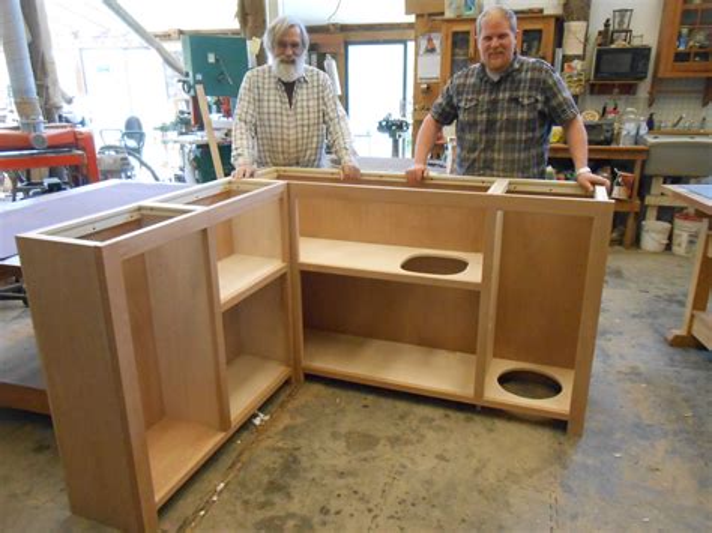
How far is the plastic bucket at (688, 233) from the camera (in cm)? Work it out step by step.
Endpoints: (688, 212), (676, 255)
Real size ~ 33.1 cm
Apparent size = sqrt((688 - 676)**2 + (255 - 212)**2) = 45 px
Focal length ~ 540 px
Depth = focal length * real size / apparent size = 540 * 33.1 / 45 = 397.2 cm
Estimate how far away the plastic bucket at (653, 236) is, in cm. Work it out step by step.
Endpoints: (655, 219), (655, 252)
Real size ~ 25.3 cm
Apparent size = 252 - 219 = 33 px
Depth = focal length * real size / apparent size = 540 * 25.3 / 33 = 414.0 cm
